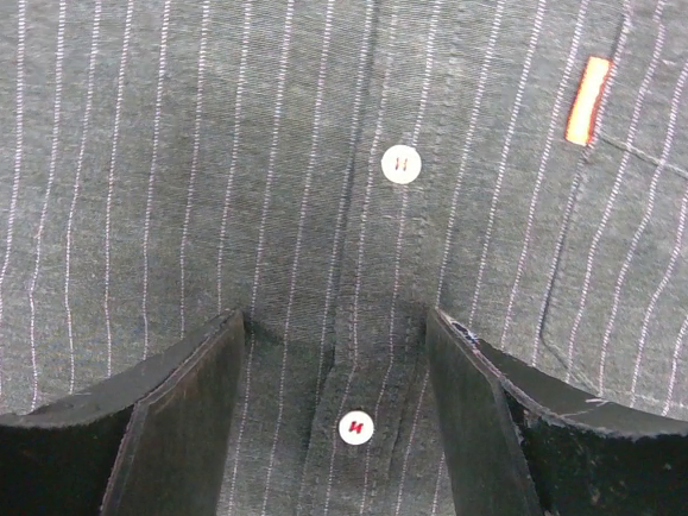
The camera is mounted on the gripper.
How far apart are point (515, 345) and the little red tag located at (591, 99) in real space, point to point? Roughly is fine.
78 mm.

I'd like to know the distance between point (586, 320) and point (117, 52). Roughly is fine.
163 mm.

Let me know the depth of the little red tag located at (591, 99). Roughly is fine.
139 mm.

